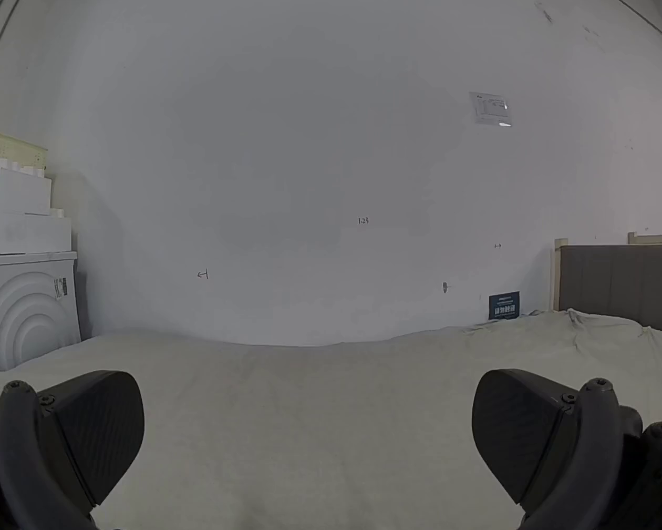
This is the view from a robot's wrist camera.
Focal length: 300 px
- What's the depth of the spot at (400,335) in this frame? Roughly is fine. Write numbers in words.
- One thousand one hundred seventy-nine millimetres
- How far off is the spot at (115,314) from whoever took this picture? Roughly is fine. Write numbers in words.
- One thousand one hundred fourteen millimetres
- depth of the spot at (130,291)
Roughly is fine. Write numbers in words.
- One thousand one hundred twelve millimetres
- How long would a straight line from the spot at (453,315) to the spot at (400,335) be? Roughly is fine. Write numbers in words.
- Two hundred fifty-two millimetres
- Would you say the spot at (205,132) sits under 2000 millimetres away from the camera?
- Yes
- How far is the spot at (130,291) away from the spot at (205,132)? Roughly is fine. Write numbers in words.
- Seven hundred seventy-one millimetres
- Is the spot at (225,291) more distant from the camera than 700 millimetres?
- Yes
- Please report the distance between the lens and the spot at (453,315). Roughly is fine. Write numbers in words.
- One thousand two hundred five millimetres
